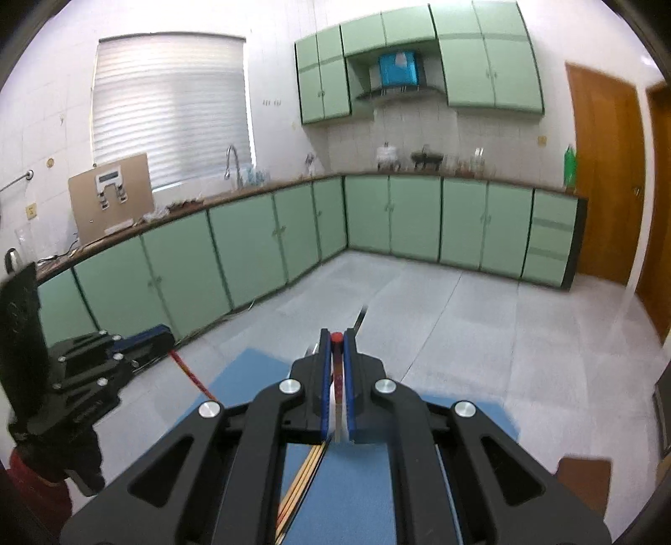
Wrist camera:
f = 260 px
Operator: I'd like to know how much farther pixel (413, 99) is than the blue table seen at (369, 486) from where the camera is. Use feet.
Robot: 5.5
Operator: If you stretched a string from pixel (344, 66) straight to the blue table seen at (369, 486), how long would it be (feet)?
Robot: 9.0
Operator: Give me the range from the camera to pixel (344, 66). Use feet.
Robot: 6.0
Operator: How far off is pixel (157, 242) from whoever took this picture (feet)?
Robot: 3.7
